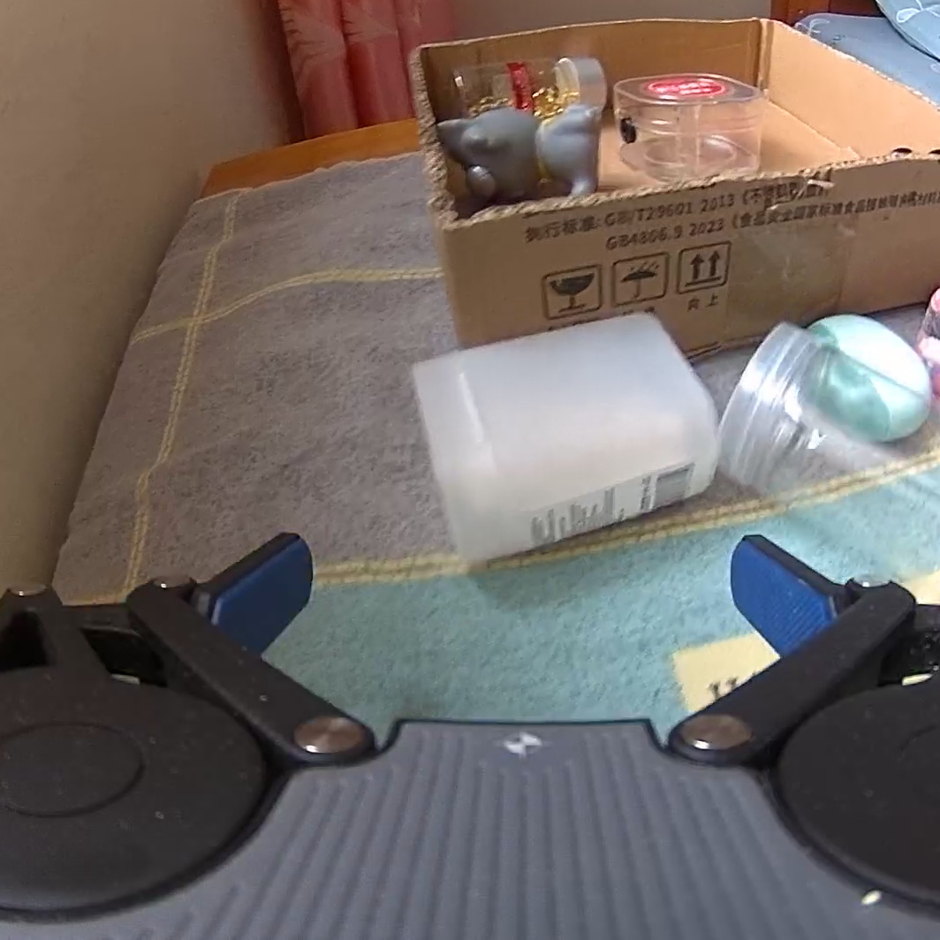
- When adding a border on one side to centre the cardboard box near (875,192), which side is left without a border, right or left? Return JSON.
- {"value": "left"}
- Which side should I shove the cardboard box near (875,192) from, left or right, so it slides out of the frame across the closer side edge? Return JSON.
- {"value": "left"}
